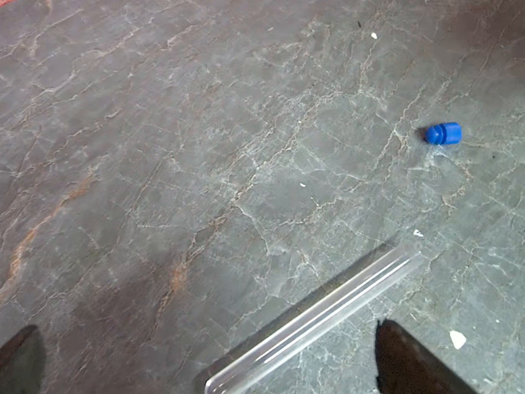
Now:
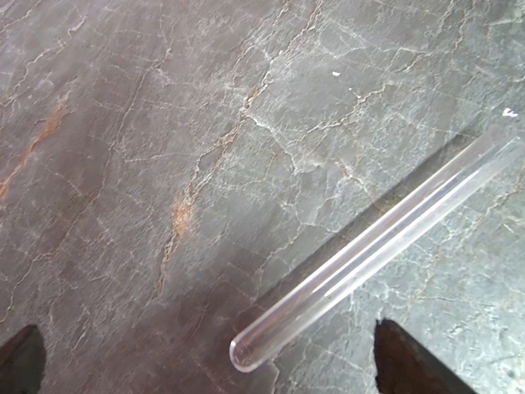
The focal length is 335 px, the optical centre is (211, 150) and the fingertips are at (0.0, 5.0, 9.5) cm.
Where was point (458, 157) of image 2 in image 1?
[381, 260]
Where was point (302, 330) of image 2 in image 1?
[262, 378]
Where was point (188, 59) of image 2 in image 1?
[196, 155]
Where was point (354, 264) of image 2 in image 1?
[304, 329]
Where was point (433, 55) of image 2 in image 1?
[370, 184]
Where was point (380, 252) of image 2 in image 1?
[322, 322]
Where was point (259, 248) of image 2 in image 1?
[235, 309]
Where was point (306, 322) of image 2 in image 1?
[265, 371]
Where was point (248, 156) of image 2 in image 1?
[234, 237]
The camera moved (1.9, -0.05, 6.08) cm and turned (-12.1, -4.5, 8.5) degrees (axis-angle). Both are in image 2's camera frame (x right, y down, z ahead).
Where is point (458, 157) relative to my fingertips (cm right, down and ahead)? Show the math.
Same point in image 1: (381, 260)
Lens distortion: small
With the camera's turn undone = (381, 260) rotated by (12.1, 4.5, -8.5) degrees = (418, 161)
Disparity in x = 418 - 458 = -40 px
Pixels from centre = 418 - 211 = 207 px
Depth = (focal length · move right - pixels from centre · move ahead) / disparity = (335 · 1.9 - 207 · 6.08) / (-40) = (636.5 - 1258.56) / (-40) = -622.06 / (-40) = 15.6 cm
Right of the camera = (x - centre x) · depth / focal length = (458 - 211) · 15.6 / 335 = 11.5 cm
Down from the camera = (y - centre y) · depth / focal length = (157 - 150) · 15.6 / 335 = 0.3 cm
Offset = (right, down, depth) - fingertips = (11.5, 0.3, 15.6) - (0.0, 5.0, 9.5) = (11.5, -4.7, 6.1) cm
Between the fingers? no
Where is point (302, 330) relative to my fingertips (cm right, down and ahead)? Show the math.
Same point in image 1: (262, 378)
Lens distortion: small, but non-square pixels can throw off triangulation
Estimated depth ≈ 14.7 cm
Right of the camera ≈ 4.0 cm
Down from the camera ≈ 7.4 cm
Offset = (right, down, depth) - fingertips = (4.0, 7.4, 14.7) - (0.0, 5.0, 9.5) = (4.0, 2.4, 5.2) cm
Between the fingers? no
